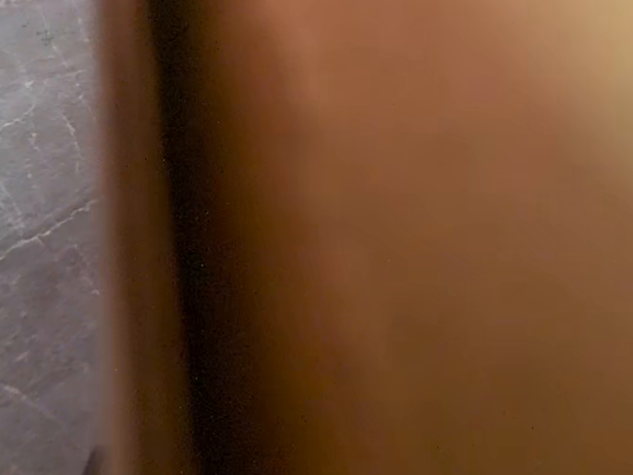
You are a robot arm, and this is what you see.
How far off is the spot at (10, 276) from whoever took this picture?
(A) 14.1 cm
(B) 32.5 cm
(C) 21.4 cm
(A)
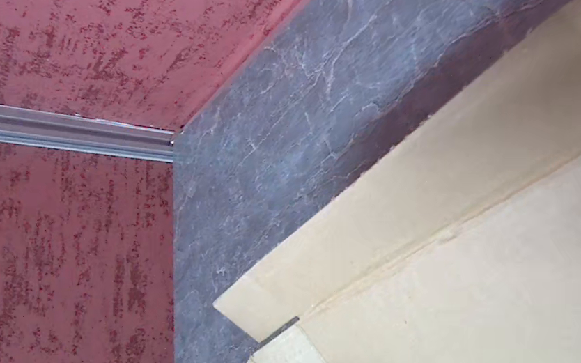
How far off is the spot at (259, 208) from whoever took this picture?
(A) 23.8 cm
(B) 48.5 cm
(B)
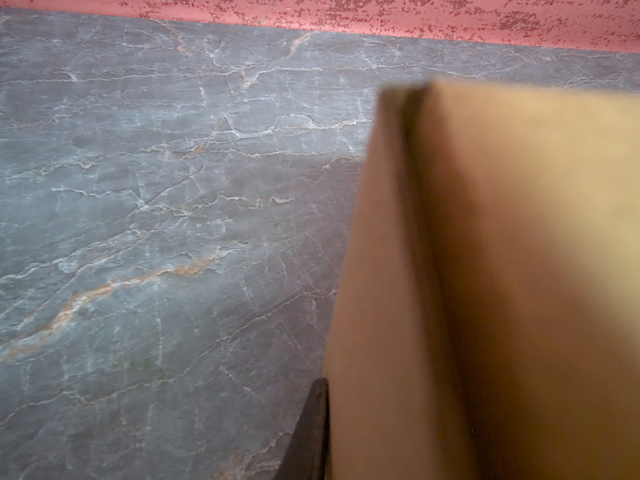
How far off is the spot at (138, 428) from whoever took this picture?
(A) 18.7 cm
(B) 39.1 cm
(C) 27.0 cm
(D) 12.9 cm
(D)
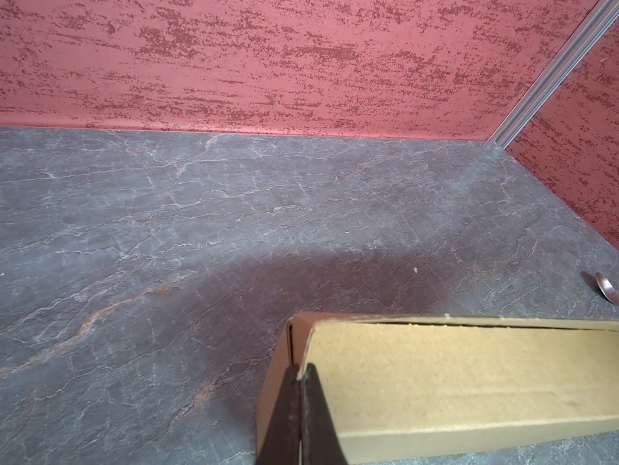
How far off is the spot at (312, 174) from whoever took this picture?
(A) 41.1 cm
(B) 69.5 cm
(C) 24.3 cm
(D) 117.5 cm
(A)
